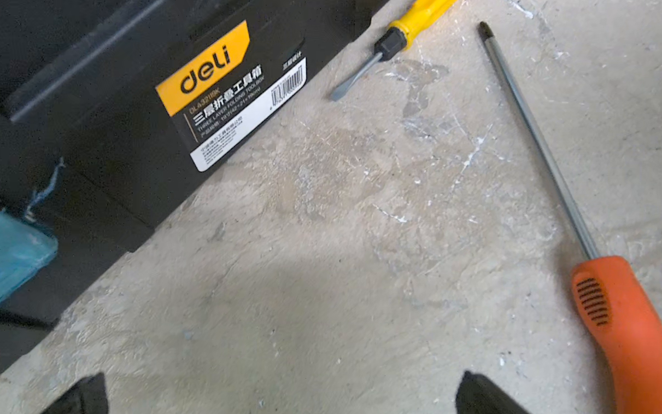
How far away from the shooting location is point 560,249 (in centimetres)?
19.3

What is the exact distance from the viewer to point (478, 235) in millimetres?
197

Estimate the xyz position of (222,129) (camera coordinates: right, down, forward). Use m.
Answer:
(-0.058, -0.039, 0.187)

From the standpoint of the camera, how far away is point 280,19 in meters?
0.17

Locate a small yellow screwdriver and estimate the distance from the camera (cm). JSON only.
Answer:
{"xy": [408, 26], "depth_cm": 22.9}

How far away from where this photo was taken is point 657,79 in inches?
8.88

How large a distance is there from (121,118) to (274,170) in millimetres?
97

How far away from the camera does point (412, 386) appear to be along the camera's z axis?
173mm

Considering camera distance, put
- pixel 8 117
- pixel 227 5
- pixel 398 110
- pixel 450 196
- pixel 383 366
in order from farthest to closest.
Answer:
pixel 398 110 → pixel 450 196 → pixel 383 366 → pixel 227 5 → pixel 8 117

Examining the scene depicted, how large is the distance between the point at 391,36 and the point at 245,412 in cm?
20.8

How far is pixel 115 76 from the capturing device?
11.3cm

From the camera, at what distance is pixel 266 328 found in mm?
183

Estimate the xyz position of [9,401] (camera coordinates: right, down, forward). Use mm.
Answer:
(-165, 93, 173)

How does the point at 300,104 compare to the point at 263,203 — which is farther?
the point at 300,104

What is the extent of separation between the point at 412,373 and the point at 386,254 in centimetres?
5.2

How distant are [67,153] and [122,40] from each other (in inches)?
1.67

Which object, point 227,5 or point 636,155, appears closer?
point 227,5

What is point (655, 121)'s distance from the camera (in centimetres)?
21.6
